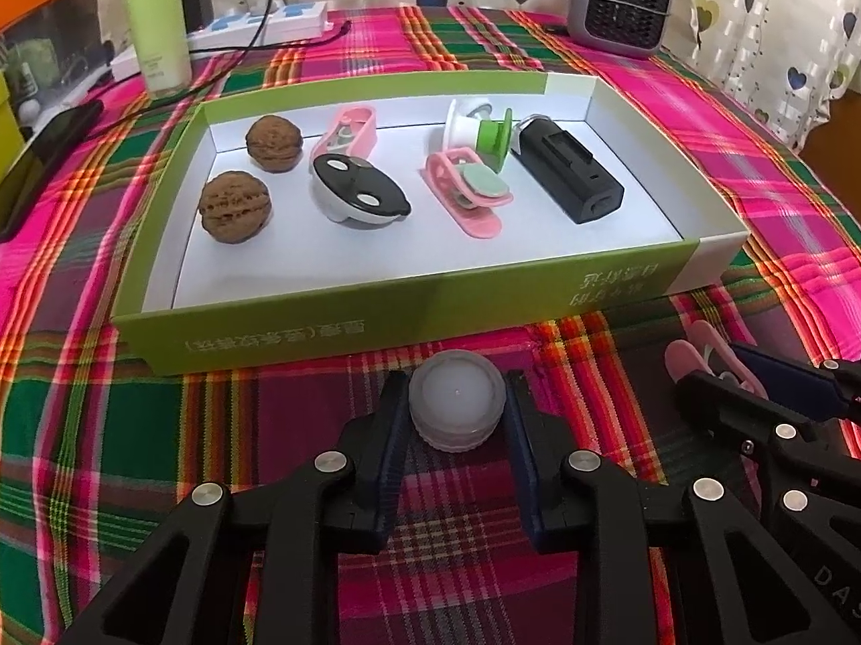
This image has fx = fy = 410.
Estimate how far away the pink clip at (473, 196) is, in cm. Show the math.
Physical span ≈ 4.4 cm
Opposite edges: (436, 153), (501, 228)
Span in pixels = √((501 − 436)² + (228 − 153)²) = 99 px
Distance from the camera = focal length × physical span ÷ span in pixels = 410 × 4.4 ÷ 99 = 18.2 cm
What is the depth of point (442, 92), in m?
0.217
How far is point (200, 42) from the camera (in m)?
0.312
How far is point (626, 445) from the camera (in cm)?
12.1
